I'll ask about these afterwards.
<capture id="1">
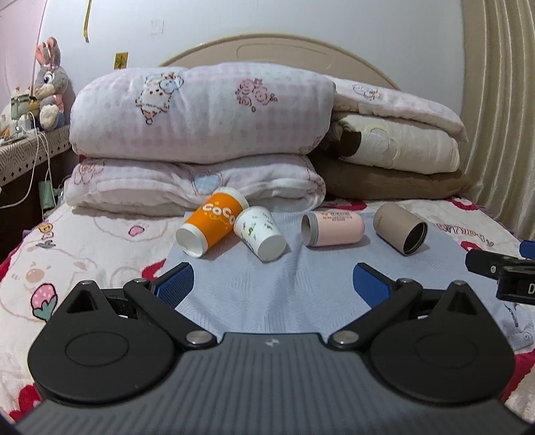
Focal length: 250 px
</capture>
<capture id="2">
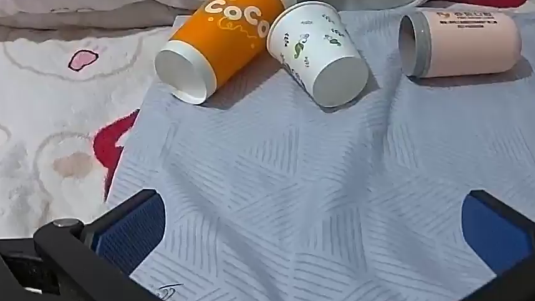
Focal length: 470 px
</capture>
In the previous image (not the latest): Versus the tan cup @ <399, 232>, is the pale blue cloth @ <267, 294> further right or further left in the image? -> left
